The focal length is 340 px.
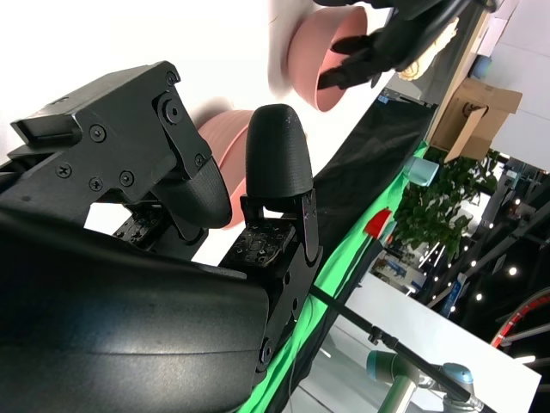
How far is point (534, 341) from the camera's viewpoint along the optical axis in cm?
382.4

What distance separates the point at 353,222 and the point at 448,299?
14.548 ft

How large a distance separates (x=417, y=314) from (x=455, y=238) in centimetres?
200.3

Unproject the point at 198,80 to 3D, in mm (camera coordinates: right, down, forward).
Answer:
(-66, -108, 283)

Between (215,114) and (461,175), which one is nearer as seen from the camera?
(215,114)

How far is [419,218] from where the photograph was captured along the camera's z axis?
3261 millimetres

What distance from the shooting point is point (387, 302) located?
5.634 ft

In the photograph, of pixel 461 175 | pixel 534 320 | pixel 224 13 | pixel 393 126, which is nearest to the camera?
pixel 224 13

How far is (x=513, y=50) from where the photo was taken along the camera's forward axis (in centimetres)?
161.1

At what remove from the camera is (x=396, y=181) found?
3.237ft

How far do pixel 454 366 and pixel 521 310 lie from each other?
352.8 centimetres

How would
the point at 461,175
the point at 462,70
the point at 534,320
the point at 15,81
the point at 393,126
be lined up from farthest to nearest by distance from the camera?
the point at 534,320
the point at 461,175
the point at 462,70
the point at 393,126
the point at 15,81

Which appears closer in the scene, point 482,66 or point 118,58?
point 118,58

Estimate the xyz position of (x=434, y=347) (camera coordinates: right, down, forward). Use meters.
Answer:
(0.752, 0.663, 1.610)

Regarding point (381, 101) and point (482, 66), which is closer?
point (381, 101)

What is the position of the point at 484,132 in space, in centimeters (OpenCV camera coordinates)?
(106.3, -39.0, 172.5)

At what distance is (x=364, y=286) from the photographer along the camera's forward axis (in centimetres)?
175.0

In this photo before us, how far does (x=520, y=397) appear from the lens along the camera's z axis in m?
1.500

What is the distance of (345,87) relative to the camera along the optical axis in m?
0.372

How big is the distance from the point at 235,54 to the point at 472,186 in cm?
355.9

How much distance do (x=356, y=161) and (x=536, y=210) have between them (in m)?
4.117

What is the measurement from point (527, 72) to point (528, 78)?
29 millimetres

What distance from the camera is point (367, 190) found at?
924 mm
